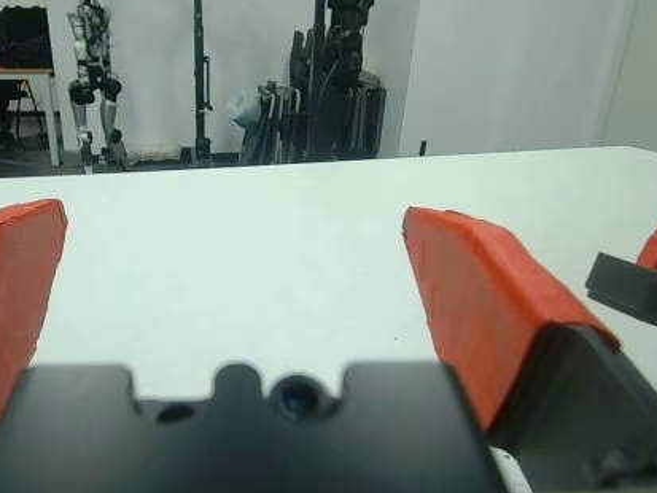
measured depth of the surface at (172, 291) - 284 millimeters
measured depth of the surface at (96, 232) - 350 millimeters
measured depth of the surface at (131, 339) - 231 millimeters
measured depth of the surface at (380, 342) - 267 millimeters
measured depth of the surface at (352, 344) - 260 millimeters
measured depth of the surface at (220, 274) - 316 millimeters
